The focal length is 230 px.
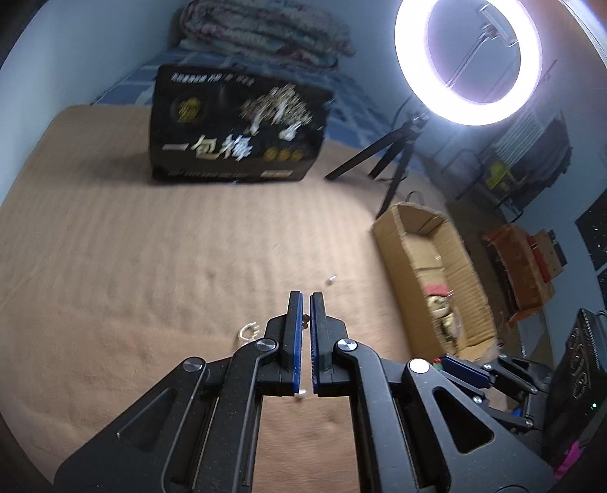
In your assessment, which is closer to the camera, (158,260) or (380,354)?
(158,260)

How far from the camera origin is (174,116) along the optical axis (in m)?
0.21

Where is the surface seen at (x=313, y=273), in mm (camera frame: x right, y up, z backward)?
(12, -42, -288)

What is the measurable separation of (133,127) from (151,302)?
315mm

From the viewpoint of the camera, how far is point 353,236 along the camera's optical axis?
0.36 m

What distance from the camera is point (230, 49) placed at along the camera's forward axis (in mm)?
682

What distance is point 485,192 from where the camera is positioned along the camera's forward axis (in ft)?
6.99

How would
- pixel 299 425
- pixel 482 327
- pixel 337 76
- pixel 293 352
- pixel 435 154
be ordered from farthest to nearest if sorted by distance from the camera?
pixel 435 154 → pixel 337 76 → pixel 482 327 → pixel 299 425 → pixel 293 352

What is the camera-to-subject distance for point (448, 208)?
145.6cm

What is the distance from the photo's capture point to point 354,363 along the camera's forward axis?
0.07m

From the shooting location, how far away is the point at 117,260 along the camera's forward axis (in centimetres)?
19.2

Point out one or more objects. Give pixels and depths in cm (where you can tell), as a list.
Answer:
- folded quilt (265, 34)
- tripod (383, 162): 43.6 cm
- black snack bag (235, 125): 25.7 cm
- ring light (468, 61)

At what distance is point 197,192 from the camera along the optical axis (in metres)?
0.28

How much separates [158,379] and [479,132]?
7.575 feet

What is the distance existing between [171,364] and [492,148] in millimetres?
2240

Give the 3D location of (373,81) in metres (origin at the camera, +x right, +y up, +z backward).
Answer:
(0.490, 1.119, -1.334)

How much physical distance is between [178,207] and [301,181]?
20.0 centimetres
